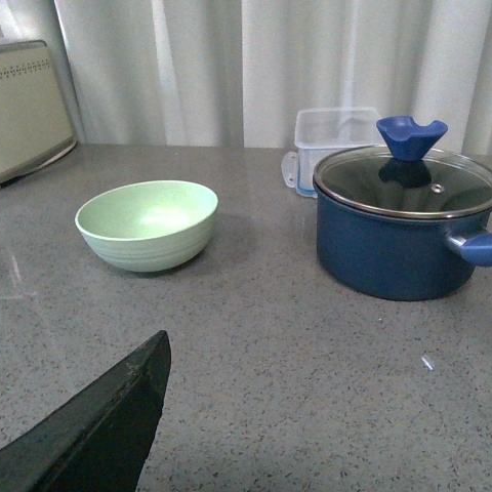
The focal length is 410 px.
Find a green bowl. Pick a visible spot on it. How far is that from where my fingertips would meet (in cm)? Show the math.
Where the fingertips would meet: at (328, 342), depth ~ 10.0 cm
Green bowl: at (149, 226), depth ~ 46.1 cm
Ahead = object depth - fingertip depth = 46.1 - 10.0 = 36.1 cm
Right of the fingertips ~ -17.5 cm
Down from the fingertips ~ -5.1 cm
Total distance = sqrt(ahead**2 + right**2 + down**2) = sqrt(36.1**2 + (-17.5)**2 + (-5.1)**2) = 40.4 cm
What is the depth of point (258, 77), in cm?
68.7
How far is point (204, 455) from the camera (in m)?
0.239
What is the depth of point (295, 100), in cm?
72.1
